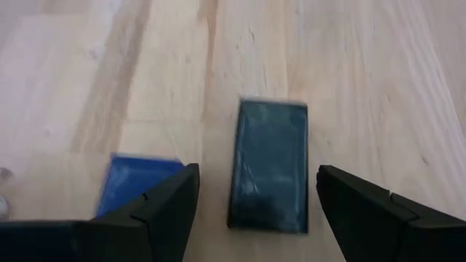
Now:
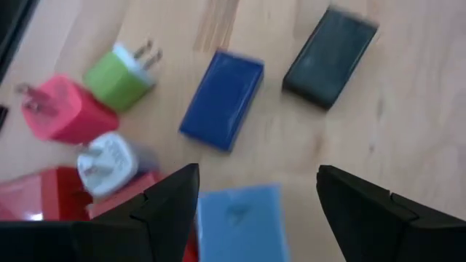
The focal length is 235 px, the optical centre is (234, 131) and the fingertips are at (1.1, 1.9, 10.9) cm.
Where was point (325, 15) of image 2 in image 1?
[242, 108]
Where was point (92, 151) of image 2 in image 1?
out of view
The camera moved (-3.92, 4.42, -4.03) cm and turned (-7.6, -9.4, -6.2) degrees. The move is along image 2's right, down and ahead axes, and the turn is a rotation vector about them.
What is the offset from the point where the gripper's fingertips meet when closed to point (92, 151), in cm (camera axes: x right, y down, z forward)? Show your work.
Same point in image 1: out of view, so can't triangulate
Estimated depth: about 13.1 cm
Right of the camera = (x - centre x) * depth / focal length = (92 - 234) * 13.1 / 235 = -7.9 cm
Down from the camera = (y - centre y) * depth / focal length = (151 - 131) * 13.1 / 235 = 1.1 cm
Offset = (right, down, depth) - fingertips = (-7.9, 1.1, 13.1) - (1.1, 1.9, 10.9) = (-9.0, -0.8, 2.2) cm
Between the fingers? no
